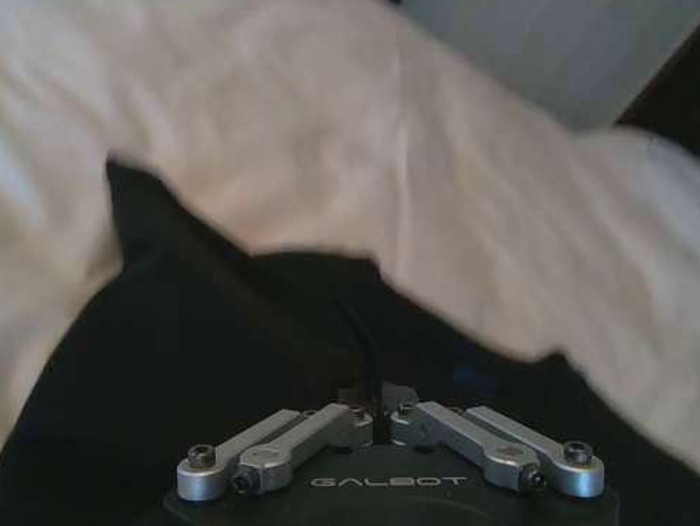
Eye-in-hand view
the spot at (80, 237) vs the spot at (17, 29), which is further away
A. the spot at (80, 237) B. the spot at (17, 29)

B

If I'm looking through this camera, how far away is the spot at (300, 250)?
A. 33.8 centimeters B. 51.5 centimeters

A

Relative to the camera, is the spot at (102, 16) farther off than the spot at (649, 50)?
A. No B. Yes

A

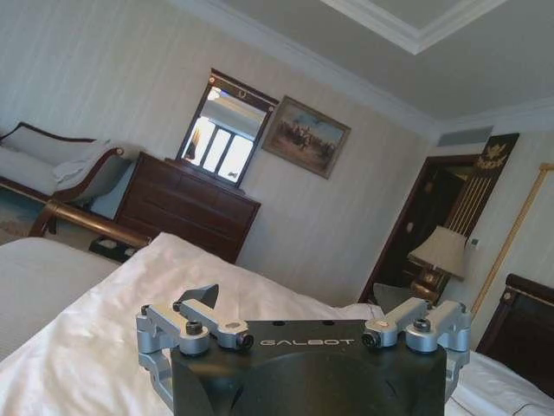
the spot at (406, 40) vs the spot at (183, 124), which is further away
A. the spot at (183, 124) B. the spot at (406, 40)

A

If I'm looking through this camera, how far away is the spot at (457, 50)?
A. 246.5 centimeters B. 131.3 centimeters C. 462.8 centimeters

A

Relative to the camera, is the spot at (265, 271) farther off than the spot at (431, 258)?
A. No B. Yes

B

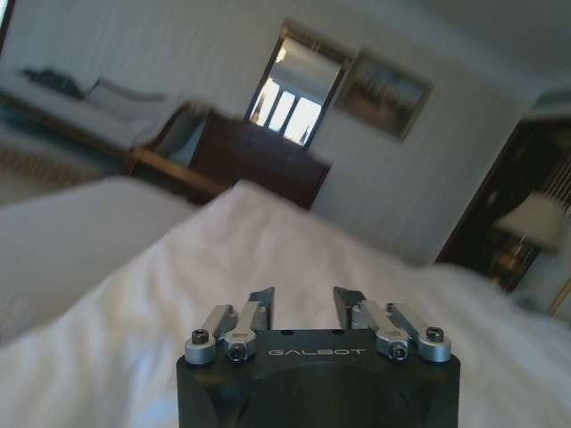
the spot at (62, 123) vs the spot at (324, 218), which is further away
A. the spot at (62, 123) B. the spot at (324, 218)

B

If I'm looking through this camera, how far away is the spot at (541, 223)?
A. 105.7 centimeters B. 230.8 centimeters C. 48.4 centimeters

B

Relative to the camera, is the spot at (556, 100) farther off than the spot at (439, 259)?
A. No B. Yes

A

